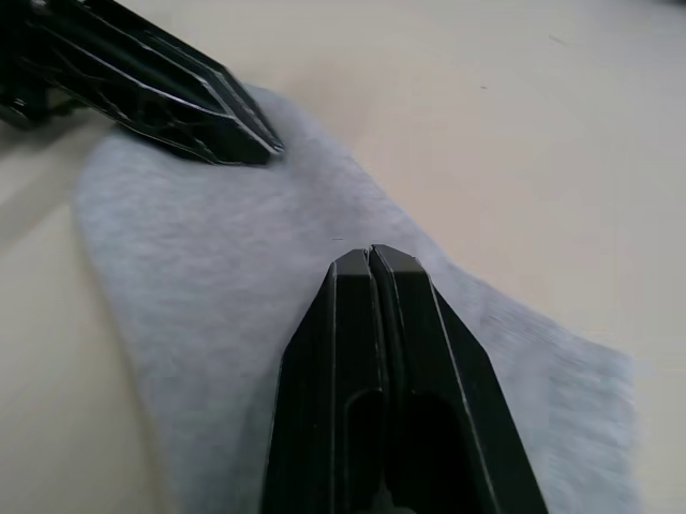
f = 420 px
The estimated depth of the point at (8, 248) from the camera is 10.4 centimeters.
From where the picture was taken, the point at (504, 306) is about 9.3 centimeters away.
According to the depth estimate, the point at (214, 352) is 8.6 centimeters from the camera.
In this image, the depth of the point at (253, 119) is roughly 12.6 centimeters.
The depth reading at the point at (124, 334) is 8.9 centimeters.
